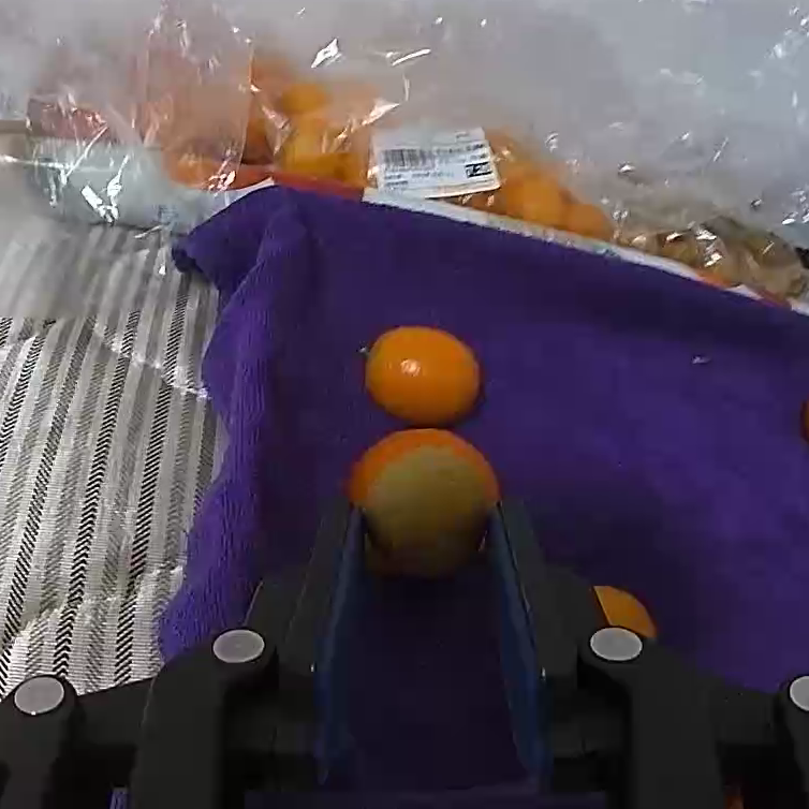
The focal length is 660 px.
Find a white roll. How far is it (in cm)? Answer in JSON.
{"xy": [5, 166], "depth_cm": 21.4}
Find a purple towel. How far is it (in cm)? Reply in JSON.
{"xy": [649, 381], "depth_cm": 27.5}
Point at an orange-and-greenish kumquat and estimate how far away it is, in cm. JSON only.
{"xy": [424, 499], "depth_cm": 15.8}
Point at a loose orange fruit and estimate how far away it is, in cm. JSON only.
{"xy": [424, 372], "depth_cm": 20.2}
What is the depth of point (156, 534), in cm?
16.5
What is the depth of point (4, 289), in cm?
20.7
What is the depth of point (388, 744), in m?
0.14
